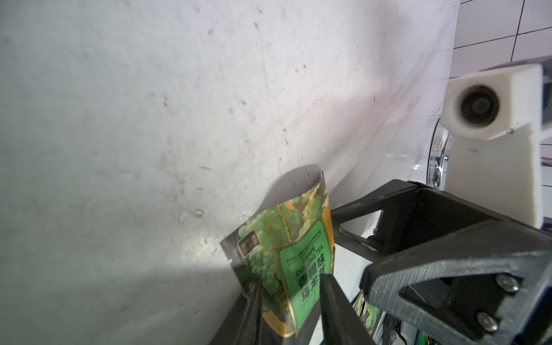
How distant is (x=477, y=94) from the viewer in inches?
3.84

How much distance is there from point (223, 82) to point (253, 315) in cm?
8.2

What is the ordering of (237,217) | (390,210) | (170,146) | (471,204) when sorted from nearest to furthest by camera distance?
(170,146) < (237,217) < (471,204) < (390,210)

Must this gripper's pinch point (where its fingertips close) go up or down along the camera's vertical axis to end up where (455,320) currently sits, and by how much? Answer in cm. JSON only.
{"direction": "down", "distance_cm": 1.7}

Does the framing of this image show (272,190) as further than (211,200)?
Yes

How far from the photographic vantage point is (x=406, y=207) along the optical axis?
14.1 centimetres

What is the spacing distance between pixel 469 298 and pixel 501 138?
0.243 feet

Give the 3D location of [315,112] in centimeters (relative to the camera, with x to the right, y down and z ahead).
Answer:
(1.6, -3.0, 10.2)

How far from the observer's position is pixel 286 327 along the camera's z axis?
9.6 cm

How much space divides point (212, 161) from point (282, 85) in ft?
0.140

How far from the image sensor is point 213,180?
0.070 metres

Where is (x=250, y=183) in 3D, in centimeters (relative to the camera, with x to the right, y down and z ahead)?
(-1.5, 0.4, 8.3)

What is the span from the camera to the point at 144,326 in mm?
63

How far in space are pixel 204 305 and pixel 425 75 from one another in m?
0.346

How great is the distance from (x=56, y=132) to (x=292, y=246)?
0.085 m

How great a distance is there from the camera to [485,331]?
0.285ft

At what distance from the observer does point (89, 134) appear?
0.046 meters

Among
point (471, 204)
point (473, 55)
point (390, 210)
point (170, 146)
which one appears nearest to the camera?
point (170, 146)

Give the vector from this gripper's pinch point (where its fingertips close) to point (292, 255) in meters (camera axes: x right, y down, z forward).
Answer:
(0.003, -0.014, -0.002)

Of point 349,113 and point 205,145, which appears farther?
point 349,113

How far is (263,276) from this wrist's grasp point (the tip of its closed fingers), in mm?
14

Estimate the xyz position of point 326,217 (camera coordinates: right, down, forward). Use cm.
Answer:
(2.3, 2.3, 10.8)

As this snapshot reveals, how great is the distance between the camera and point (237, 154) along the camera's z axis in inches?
2.93

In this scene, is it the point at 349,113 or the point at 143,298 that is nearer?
the point at 143,298

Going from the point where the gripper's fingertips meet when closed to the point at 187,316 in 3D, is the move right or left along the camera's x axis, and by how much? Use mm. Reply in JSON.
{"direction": "left", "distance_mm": 37}

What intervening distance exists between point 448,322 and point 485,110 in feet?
0.316

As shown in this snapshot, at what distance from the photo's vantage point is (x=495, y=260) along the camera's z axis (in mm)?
80
